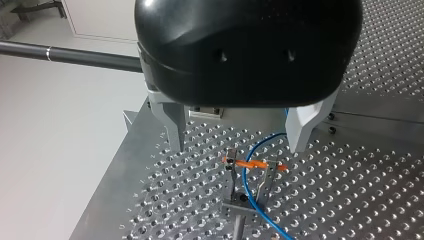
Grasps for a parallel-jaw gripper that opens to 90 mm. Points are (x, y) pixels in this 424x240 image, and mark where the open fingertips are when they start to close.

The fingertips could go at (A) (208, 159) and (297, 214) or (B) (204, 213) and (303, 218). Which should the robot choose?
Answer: A

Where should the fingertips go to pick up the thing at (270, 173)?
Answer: [[208, 178], [293, 204]]

